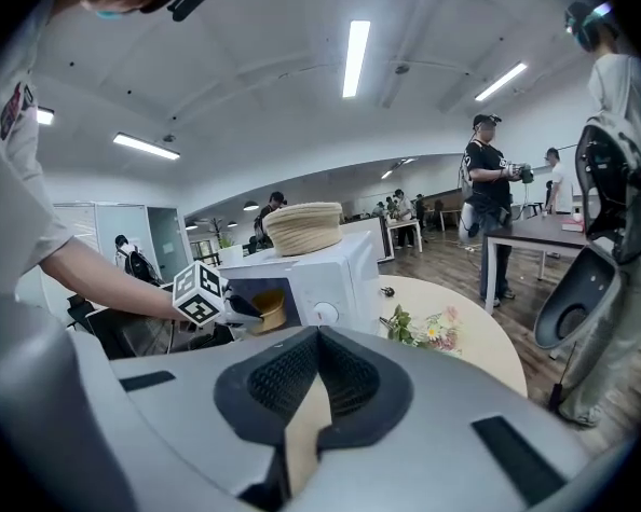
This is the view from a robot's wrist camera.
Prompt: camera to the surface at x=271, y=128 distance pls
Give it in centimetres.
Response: 285.9 cm or so.

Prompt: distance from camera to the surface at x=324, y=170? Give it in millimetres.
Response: Looks like 3045 mm.

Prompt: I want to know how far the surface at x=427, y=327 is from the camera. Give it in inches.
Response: Around 10.7 in.

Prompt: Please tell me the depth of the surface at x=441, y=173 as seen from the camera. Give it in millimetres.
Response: It's 4145 mm away.

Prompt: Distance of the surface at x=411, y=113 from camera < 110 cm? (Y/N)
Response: N.

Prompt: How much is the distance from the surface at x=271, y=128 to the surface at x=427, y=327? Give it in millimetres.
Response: I get 4080 mm.

